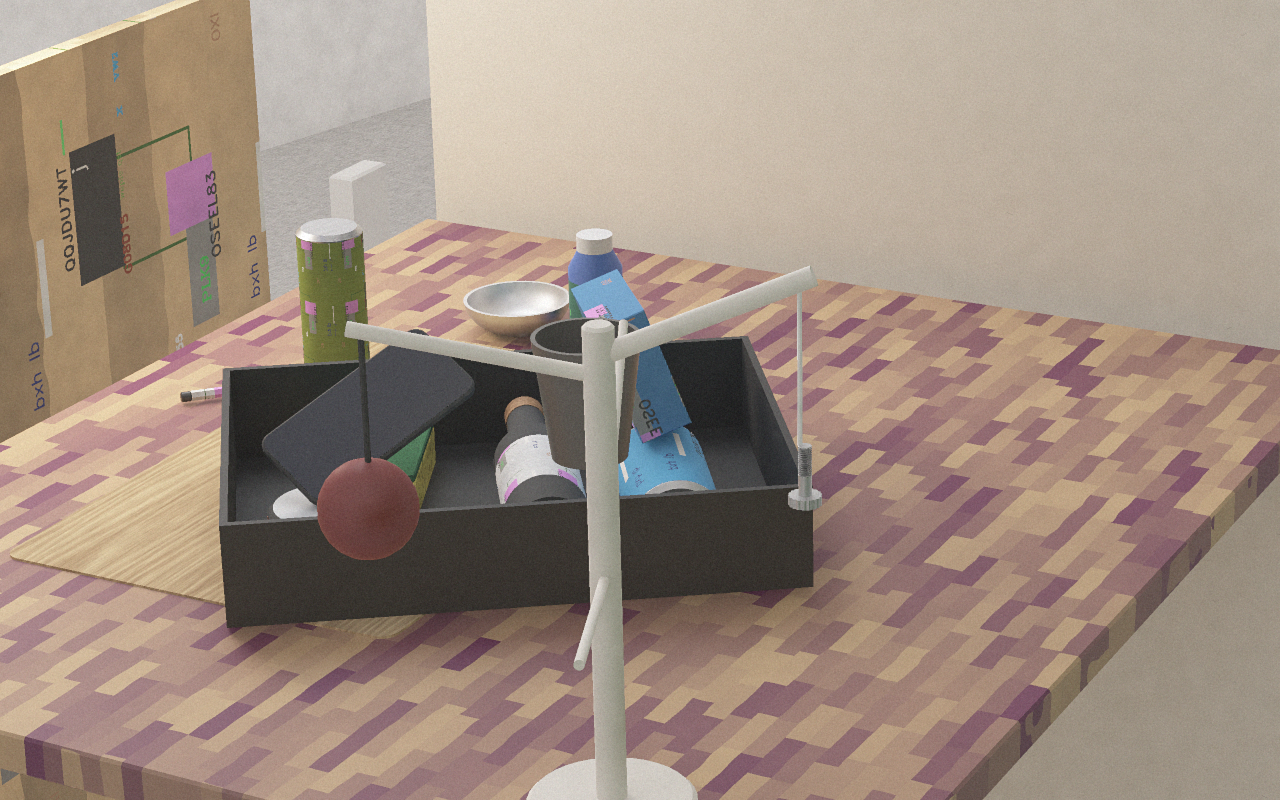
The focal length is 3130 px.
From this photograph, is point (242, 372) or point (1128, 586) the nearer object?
point (1128, 586)

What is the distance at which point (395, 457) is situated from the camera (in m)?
2.281

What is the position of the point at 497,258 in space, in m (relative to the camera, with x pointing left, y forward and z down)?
(0.129, 2.826, -0.128)

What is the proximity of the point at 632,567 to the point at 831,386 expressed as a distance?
1.412ft

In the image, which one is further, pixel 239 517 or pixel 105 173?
pixel 105 173

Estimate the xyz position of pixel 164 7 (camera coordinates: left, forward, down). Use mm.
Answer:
(437, 2878, -361)

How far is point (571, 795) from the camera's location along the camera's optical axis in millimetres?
1856

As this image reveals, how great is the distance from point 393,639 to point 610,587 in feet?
1.100

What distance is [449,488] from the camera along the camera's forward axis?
2319 mm

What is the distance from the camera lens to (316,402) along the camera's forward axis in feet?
7.353

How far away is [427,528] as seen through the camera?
2101 millimetres

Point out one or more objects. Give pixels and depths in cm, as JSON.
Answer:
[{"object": "bowl", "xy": [516, 306], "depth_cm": 267.8}, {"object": "can", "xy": [331, 288], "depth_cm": 247.6}]

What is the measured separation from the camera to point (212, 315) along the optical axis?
299.8cm

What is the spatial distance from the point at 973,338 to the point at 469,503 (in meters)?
0.525

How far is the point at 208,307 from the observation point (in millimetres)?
2990

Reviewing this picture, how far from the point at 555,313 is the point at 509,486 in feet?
1.437

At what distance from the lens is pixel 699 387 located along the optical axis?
240.5 cm

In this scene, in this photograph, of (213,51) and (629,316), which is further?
(213,51)
